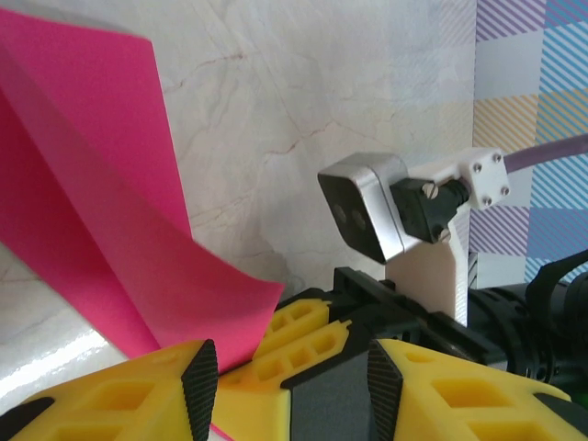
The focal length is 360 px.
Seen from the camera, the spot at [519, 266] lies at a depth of 60.2 cm.
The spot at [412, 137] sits 33.6 cm from the camera.
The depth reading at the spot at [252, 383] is 13.3 cm.
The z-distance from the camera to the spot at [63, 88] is 10.5 cm.
